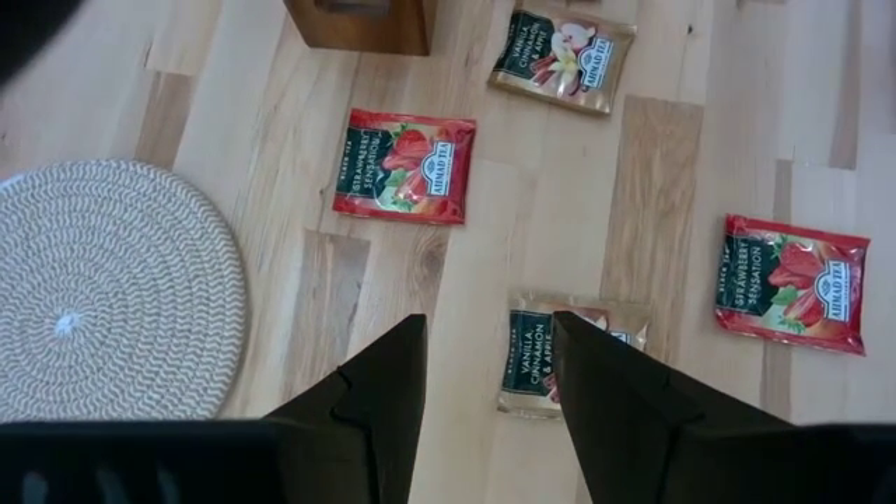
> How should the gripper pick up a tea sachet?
Gently, pinching it by opposite edges.
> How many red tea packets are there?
There are two red tea packets.
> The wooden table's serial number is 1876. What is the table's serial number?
1876
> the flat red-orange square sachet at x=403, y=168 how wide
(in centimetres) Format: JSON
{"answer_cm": 7.5}
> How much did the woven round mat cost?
I can't tell the mat's price from the photo.
